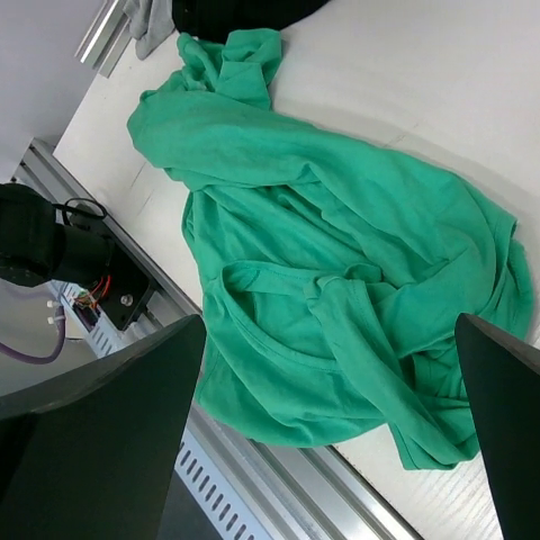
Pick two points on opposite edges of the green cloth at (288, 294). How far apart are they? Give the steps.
True span ≈ 26.7 cm
Endpoints: (202, 405), (400, 153)
Apparent span = √((400 - 202)² + (405 - 153)²) = 320 px
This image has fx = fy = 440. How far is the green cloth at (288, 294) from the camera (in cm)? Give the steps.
Distance = focal length × true span / apparent span = 440 × 26.7 / 320 = 36.7 cm
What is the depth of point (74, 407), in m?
0.078
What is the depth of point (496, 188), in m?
0.325
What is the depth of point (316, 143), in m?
0.363
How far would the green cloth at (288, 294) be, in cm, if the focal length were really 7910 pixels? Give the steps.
Distance = focal length × true span / apparent span = 7910 × 26.7 / 320 = 660.0 cm
